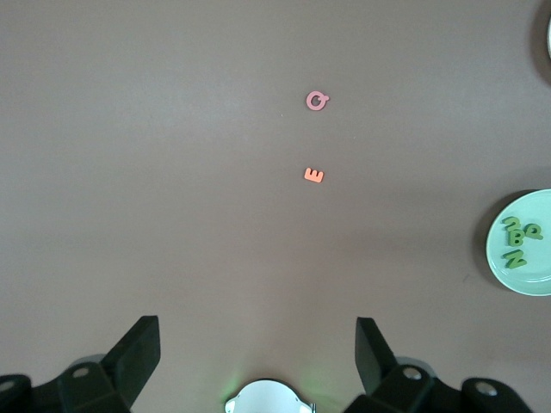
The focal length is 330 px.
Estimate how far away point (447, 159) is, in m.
0.598
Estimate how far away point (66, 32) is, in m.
0.604
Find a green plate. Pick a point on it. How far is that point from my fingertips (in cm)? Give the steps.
Where the fingertips would meet: pixel (257, 336), depth ≈ 16.4 cm
Green plate: pixel (538, 275), depth ≈ 62.2 cm
Forward = object depth − fingertip depth = 62.2 − 16.4 = 45.8 cm
Right of the fingertips ≈ 50.0 cm
Down from the fingertips ≈ 6.1 cm
Distance = √(forward² + right² + down²) = √(45.8² + 50.0² + 6.1²) = 68.1 cm
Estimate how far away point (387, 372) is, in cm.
11.1
